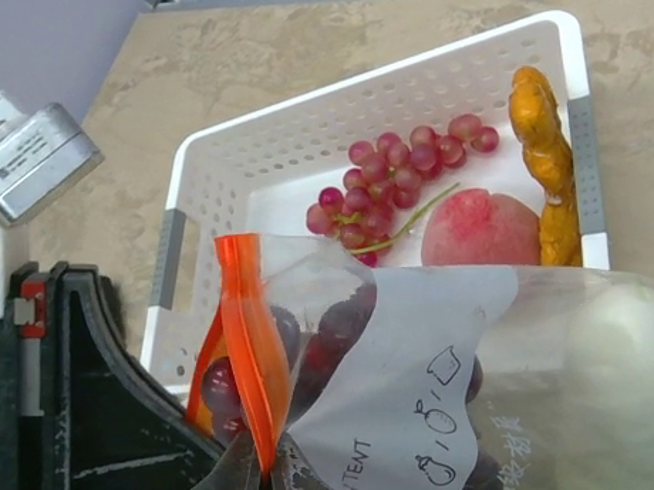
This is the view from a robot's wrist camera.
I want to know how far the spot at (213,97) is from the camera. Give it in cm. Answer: 64.0cm.
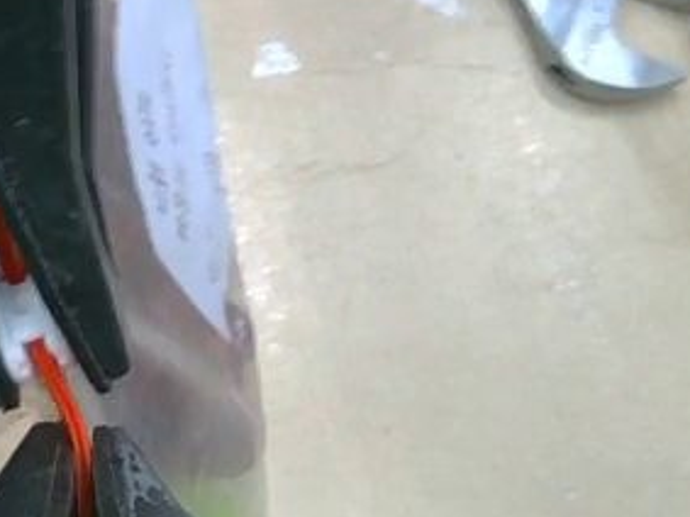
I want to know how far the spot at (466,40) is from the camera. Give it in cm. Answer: 43.3cm.
